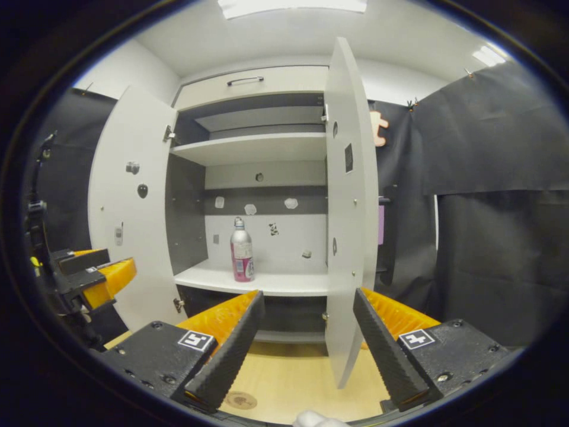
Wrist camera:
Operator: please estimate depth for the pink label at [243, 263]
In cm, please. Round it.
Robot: Around 52 centimeters.
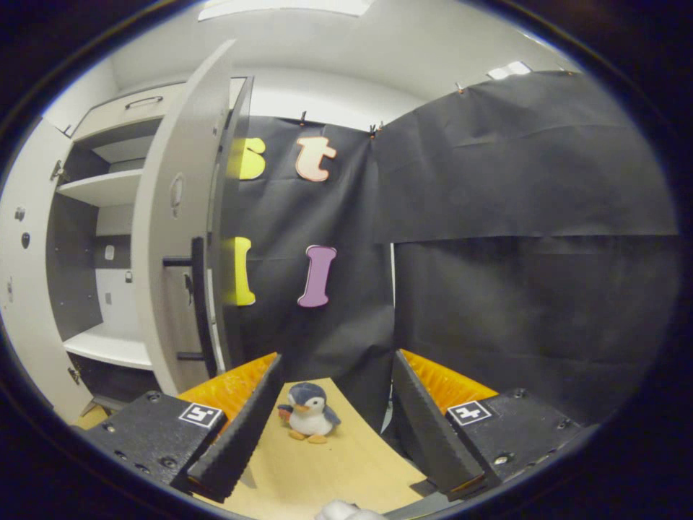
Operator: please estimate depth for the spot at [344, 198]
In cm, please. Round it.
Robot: Around 105 centimeters.
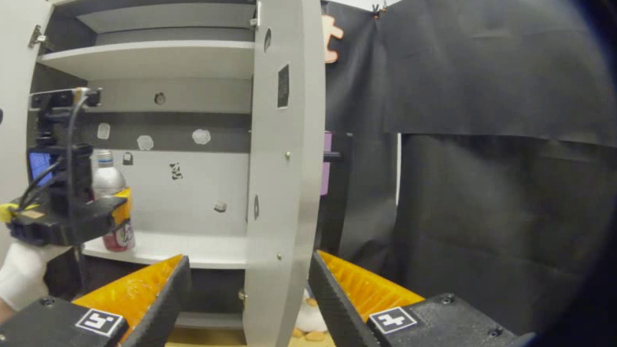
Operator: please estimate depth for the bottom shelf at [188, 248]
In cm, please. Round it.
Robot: Around 46 centimeters.
